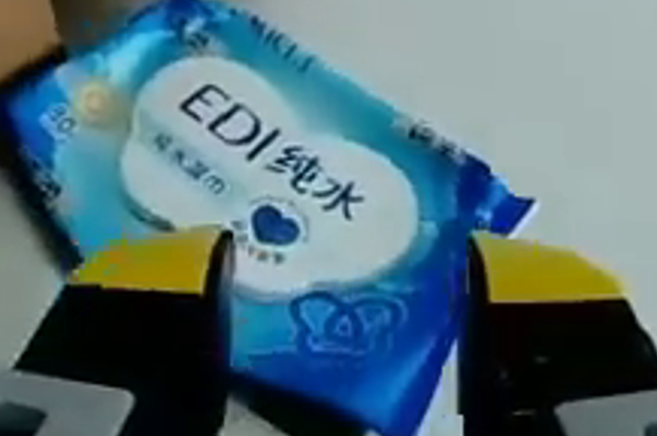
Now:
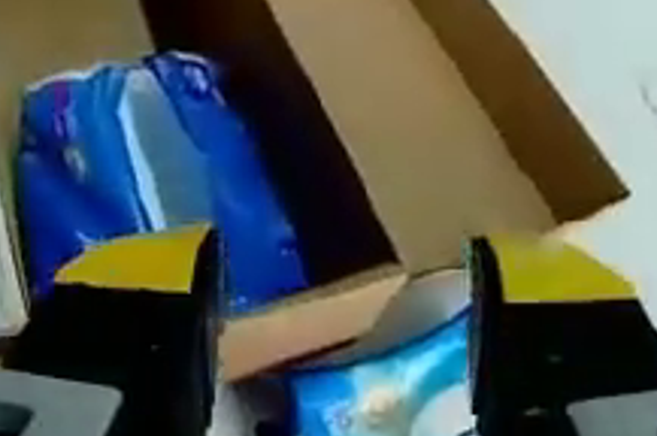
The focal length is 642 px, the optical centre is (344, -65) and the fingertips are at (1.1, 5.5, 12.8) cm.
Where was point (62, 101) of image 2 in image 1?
out of view
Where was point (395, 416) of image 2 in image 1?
[114, 109]
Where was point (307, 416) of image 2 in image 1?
[25, 126]
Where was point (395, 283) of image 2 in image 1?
out of view
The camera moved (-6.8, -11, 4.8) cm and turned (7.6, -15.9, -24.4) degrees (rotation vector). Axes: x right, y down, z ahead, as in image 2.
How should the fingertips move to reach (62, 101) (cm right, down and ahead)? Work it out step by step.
Same point in image 1: out of view, so can't triangulate
Depth ≈ 24.1 cm
Right of the camera ≈ -11.7 cm
Down from the camera ≈ 6.9 cm
Offset = (right, down, depth) - fingertips = (-11.7, 6.9, 24.1) - (1.1, 5.5, 12.8) = (-12.8, 1.4, 11.3) cm
Between the fingers? no
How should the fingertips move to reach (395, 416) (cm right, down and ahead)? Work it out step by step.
Same point in image 1: (114, 109)
Lens distortion: too large to triangulate
Depth ≈ 18.4 cm
Right of the camera ≈ 1.8 cm
Down from the camera ≈ 17.4 cm
Offset = (right, down, depth) - fingertips = (1.8, 17.4, 18.4) - (1.1, 5.5, 12.8) = (0.7, 11.9, 5.6) cm
Between the fingers? no
